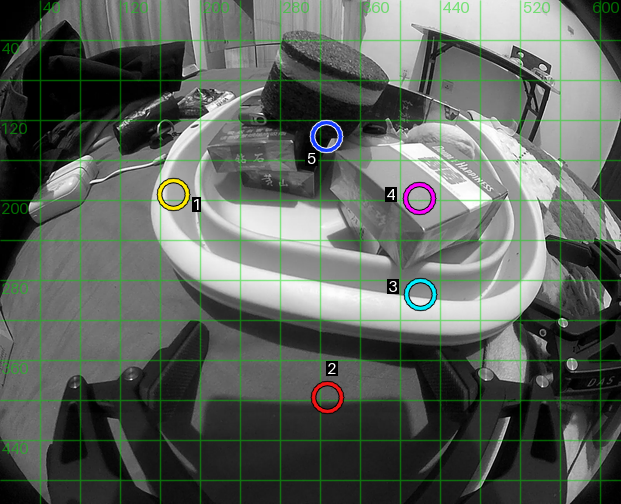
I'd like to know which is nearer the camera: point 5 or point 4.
Point 4.
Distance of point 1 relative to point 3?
124mm.
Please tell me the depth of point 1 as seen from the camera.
104mm.
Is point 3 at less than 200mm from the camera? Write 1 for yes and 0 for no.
1
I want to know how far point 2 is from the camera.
85mm.
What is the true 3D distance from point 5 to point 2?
121mm.
